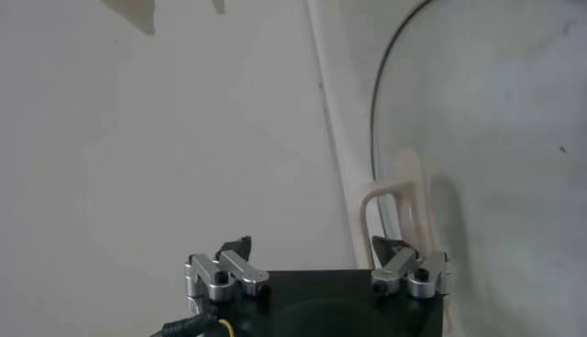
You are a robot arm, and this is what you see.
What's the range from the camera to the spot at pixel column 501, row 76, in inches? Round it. About 6 in.
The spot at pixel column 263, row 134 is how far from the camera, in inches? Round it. About 21 in.
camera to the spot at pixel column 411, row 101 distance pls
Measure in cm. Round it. About 23 cm.
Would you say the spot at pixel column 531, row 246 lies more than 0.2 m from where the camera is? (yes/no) No.
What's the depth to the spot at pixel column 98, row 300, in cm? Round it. About 55 cm.
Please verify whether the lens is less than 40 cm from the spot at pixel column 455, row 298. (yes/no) Yes.
